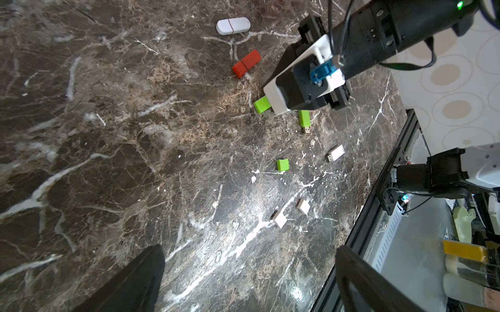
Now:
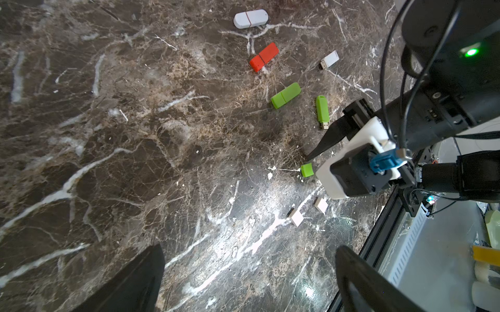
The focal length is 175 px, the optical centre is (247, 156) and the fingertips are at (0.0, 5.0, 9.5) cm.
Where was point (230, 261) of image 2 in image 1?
[213, 266]
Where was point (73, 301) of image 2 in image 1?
out of view
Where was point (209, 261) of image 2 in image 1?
[192, 267]
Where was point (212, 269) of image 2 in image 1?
[195, 275]
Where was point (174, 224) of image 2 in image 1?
[154, 230]
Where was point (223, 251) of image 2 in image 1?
[206, 256]
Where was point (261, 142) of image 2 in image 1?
[244, 146]
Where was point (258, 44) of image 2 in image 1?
[240, 50]
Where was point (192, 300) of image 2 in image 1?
[174, 308]
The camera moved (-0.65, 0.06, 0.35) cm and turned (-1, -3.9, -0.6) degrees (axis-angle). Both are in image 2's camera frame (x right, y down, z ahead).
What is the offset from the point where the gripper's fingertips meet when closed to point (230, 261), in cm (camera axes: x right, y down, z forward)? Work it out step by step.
Match in image 1: (213, 266)
Lens distortion: small
Without the rotation = (213, 266) rotated by (1, 3.9, 0.6) degrees = (224, 260)
Shift in x = 224 - 230 = -6 px, too small to triangulate
Depth by eye ≈ 21.2 cm
Right of the camera ≈ -2.1 cm
Down from the camera ≈ 12.0 cm
From the fingertips = (right, down, depth) - fingertips = (-2.1, 12.0, 21.2) - (0.0, 5.0, 9.5) = (-2.1, 7.0, 11.7) cm
Would closing now pinch that exact spot? no
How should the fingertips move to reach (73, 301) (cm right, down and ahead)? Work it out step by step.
Match in image 1: out of view, so can't triangulate
Depth by eye ≈ 14.8 cm
Right of the camera ≈ -14.8 cm
Down from the camera ≈ 11.6 cm
From the fingertips = (right, down, depth) - fingertips = (-14.8, 11.6, 14.8) - (0.0, 5.0, 9.5) = (-14.8, 6.6, 5.3) cm
Would closing now pinch that exact spot? no
